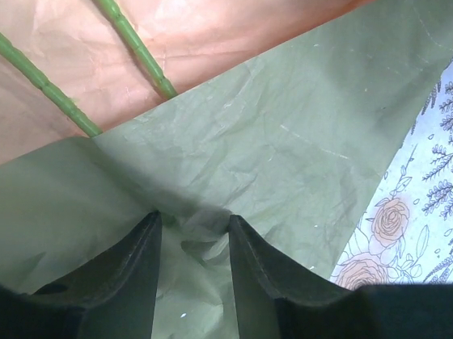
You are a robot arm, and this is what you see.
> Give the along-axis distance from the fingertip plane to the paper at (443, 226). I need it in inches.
Estimated 1.2 inches.
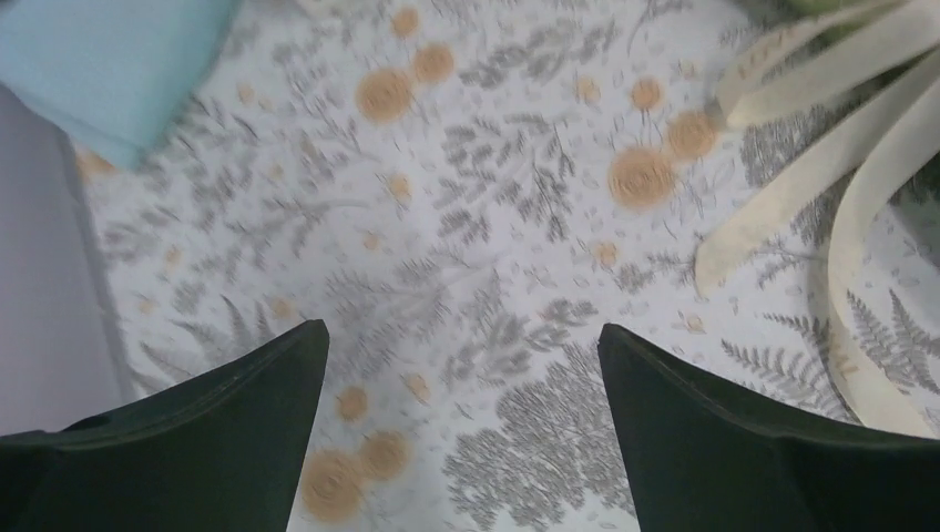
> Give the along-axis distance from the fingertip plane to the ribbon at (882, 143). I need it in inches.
Estimated 5.5 inches.
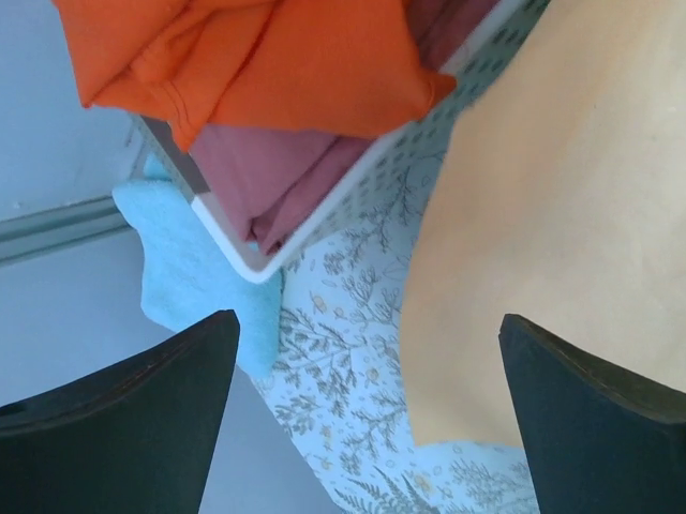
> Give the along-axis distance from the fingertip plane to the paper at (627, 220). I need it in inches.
Estimated 2.8 inches.
